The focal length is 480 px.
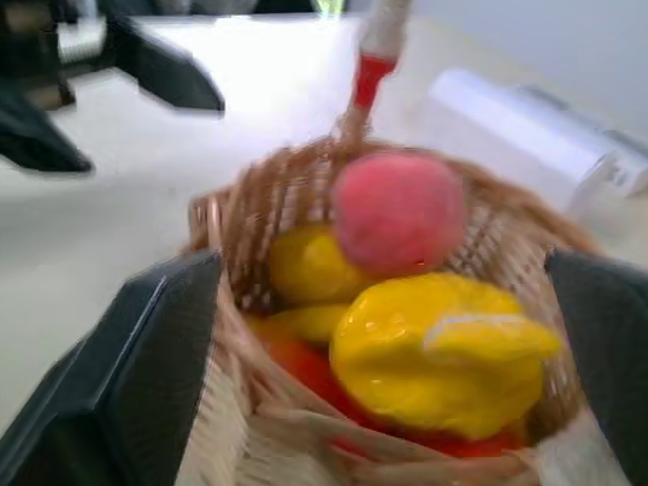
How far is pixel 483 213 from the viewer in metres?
0.256

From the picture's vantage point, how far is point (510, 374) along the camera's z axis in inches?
6.53

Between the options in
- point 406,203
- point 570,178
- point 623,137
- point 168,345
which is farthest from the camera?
point 623,137

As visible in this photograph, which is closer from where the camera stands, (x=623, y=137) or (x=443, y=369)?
(x=443, y=369)

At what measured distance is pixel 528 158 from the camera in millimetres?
381

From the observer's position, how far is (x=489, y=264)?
26.0 centimetres

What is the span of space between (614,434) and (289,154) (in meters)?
0.183

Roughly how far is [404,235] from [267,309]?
0.298 ft

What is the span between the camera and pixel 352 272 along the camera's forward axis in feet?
0.728

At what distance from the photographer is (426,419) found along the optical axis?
0.162 m

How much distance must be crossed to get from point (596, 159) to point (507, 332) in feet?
0.907

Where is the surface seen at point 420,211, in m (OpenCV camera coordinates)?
(0.041, -0.013, 0.200)

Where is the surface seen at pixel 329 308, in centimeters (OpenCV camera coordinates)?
(0.3, 3.0, 21.9)

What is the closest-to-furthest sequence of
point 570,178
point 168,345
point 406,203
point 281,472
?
point 168,345 < point 281,472 < point 406,203 < point 570,178

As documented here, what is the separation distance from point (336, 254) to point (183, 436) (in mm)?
153

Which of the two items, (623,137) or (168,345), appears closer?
(168,345)

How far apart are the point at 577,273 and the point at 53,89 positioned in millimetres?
224

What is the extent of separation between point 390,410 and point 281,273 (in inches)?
3.79

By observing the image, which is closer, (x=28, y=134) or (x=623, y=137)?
(x=28, y=134)

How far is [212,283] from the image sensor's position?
0.099 metres

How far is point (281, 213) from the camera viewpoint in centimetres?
24.4

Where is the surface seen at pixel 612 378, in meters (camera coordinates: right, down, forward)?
(0.048, 0.023, 0.077)

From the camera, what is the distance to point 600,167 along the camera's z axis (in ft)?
1.248
